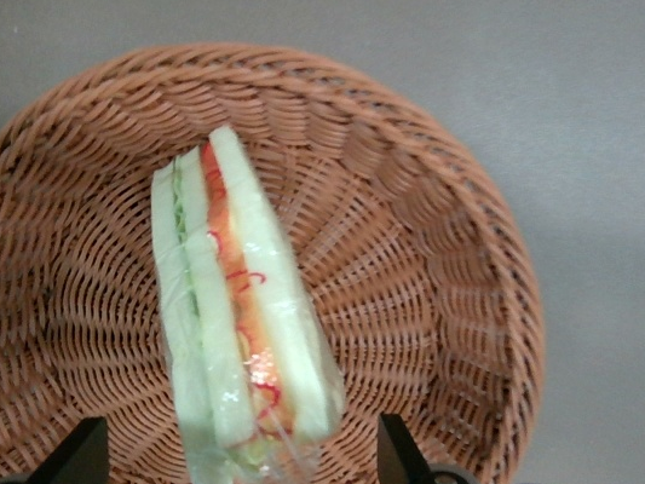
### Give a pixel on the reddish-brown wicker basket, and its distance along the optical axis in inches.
<426, 242>, 9.5 inches

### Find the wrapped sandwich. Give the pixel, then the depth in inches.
<236, 327>, 6.3 inches

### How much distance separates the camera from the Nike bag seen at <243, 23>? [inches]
I can't answer that: there isn't a Nike bag in the photo.

